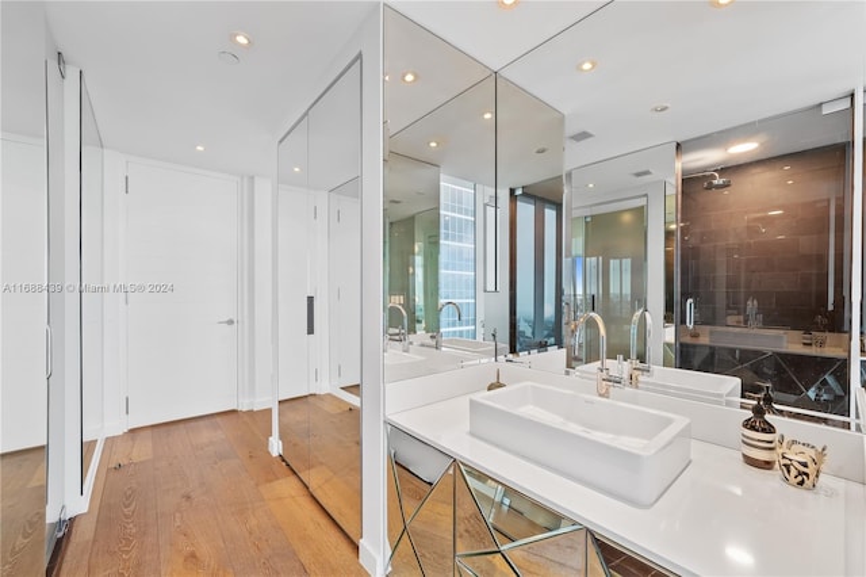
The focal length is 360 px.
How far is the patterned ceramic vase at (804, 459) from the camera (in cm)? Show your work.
Endpoints: (776, 448), (825, 461)
Real span ≈ 13.7 cm
Apparent span = √((825 − 776)² + (461 − 448)²) = 51 px
Depth = focal length × real span ÷ apparent span = 360 × 13.7 ÷ 51 = 96.7 cm
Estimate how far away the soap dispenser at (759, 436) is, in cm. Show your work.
Endpoints: (759, 403), (759, 468)
Real span ≈ 19.3 cm
Apparent span = 468 − 403 = 65 px
Depth = focal length × real span ÷ apparent span = 360 × 19.3 ÷ 65 = 106.9 cm
